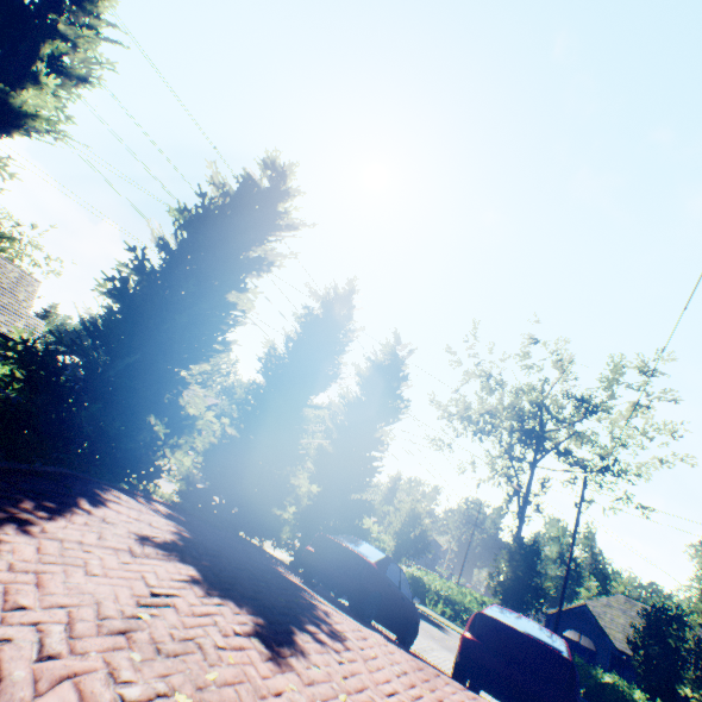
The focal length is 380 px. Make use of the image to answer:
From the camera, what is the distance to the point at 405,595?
10373mm

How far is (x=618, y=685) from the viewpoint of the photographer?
22.2 meters

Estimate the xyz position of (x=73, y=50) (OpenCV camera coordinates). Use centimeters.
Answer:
(-563, -611, 763)

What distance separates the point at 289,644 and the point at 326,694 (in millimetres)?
787

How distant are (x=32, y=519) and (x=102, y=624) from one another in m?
1.85

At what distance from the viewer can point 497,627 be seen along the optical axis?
6.70 meters

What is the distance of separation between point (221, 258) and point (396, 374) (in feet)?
36.4

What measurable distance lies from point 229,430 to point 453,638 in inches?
706

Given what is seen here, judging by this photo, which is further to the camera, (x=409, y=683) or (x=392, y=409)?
(x=392, y=409)

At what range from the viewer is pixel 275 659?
345cm

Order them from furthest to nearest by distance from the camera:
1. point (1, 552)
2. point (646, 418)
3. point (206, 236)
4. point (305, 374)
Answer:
1. point (646, 418)
2. point (305, 374)
3. point (206, 236)
4. point (1, 552)

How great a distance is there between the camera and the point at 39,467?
18.3 ft

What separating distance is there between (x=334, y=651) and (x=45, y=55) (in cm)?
1022

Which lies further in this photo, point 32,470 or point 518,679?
point 518,679

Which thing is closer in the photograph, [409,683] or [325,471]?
[409,683]

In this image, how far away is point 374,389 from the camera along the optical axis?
18.7 meters

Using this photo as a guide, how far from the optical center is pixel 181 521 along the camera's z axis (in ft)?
25.6

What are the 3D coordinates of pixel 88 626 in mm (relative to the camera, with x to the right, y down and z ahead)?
(-1723, 1804, 2563)

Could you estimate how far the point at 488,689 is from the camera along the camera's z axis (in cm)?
715

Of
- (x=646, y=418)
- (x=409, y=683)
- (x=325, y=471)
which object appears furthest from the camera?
(x=646, y=418)

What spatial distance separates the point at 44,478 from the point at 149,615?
351cm

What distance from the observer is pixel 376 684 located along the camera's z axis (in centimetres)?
406

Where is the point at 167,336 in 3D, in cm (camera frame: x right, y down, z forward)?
(-461, -39, 960)
